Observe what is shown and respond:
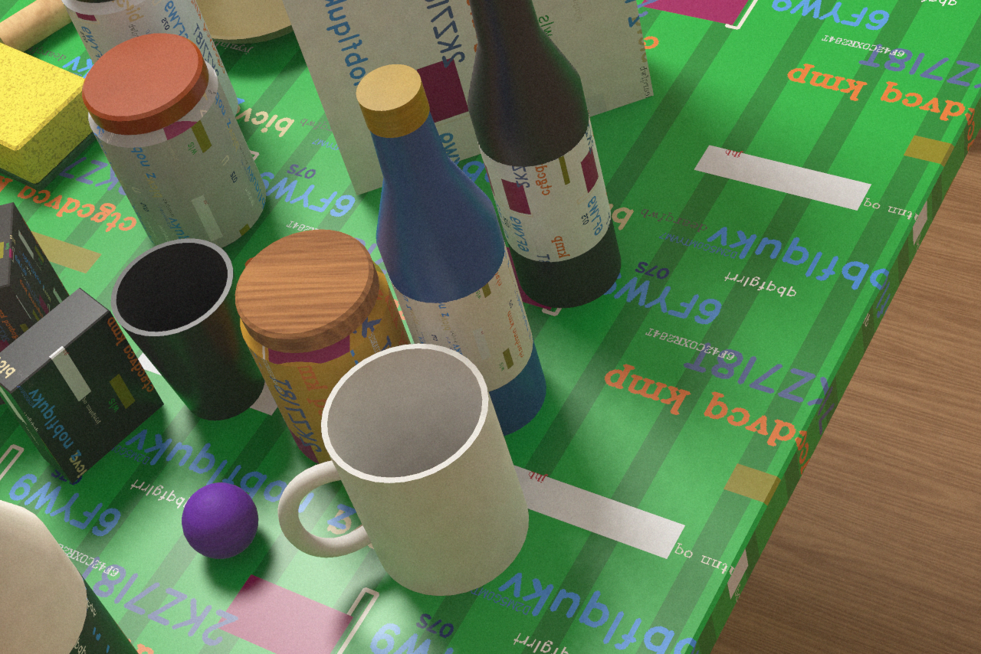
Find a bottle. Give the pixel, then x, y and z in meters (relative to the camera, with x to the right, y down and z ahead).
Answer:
(447, 248), at (-0.020, -0.037, 0.835)

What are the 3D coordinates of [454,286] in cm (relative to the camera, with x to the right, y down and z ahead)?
(-1.8, -1.9, 85.0)

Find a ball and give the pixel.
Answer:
(220, 521)

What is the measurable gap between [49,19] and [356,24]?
0.341m

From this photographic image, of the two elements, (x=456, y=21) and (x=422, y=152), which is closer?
(x=422, y=152)

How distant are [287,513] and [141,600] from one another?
0.126 meters

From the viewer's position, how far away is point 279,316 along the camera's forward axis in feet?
2.860

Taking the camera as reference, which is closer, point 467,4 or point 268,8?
point 467,4

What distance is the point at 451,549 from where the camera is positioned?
857 millimetres

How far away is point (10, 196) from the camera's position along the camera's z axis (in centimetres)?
115.0

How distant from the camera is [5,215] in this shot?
99.7cm

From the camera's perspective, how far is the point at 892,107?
3.407 feet

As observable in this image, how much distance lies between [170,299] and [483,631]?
266 mm

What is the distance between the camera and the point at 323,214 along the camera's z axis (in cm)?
107.9

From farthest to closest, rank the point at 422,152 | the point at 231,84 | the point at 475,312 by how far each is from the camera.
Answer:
the point at 231,84 > the point at 475,312 > the point at 422,152

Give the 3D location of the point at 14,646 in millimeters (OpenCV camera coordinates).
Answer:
(-190, 128, 703)

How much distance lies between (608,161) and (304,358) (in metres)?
0.271

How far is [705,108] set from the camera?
3.510ft

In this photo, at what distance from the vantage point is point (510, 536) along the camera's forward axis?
0.881 metres
